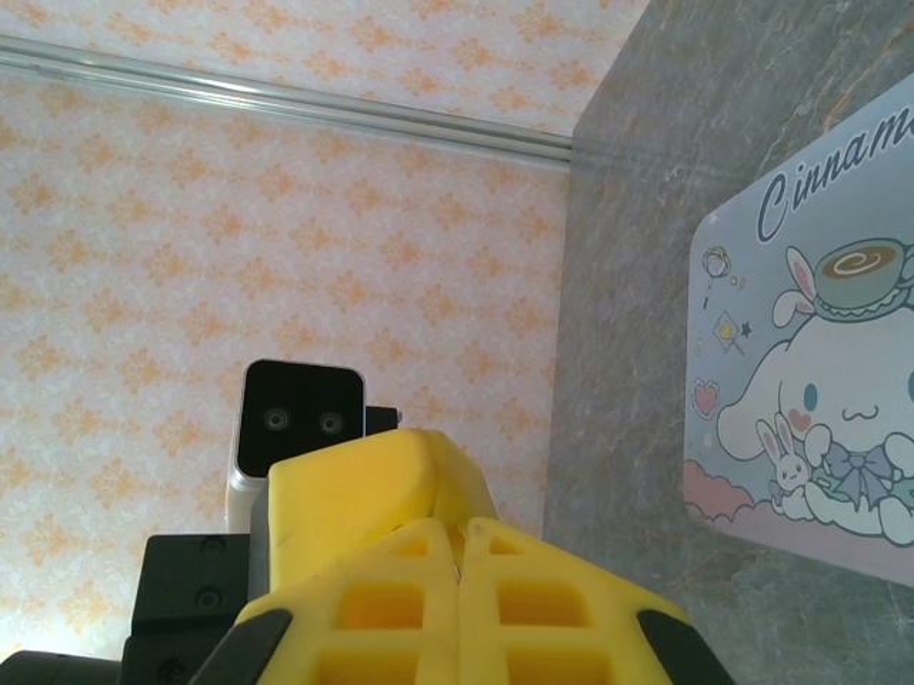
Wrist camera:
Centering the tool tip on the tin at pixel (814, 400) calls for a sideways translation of 10 cm to the right.
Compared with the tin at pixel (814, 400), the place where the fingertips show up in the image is lower.
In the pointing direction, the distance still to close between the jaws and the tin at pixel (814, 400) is 7 cm.
